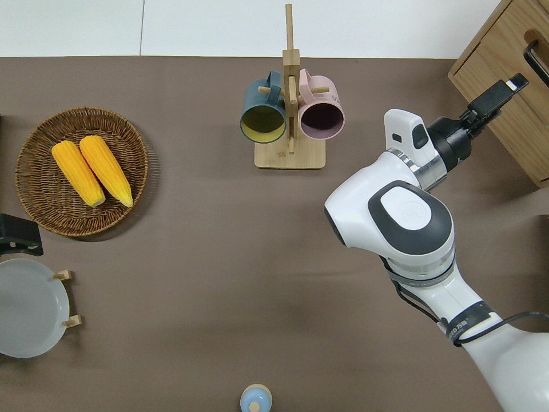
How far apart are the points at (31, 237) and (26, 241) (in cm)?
0.6
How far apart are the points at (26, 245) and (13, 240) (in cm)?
3.4
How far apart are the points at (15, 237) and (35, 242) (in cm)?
3.5
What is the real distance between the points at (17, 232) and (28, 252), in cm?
6.2
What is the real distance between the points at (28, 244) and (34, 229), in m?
0.018
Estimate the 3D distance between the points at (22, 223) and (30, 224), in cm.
1.3
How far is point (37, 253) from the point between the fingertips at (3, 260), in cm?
5.0
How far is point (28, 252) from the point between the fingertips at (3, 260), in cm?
5.4
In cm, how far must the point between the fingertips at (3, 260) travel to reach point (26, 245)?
7.2
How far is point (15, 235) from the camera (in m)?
0.442
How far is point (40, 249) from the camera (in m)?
0.513
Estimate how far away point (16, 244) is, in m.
0.479
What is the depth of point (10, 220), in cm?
44.3
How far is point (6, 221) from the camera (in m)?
0.437
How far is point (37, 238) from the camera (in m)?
0.478
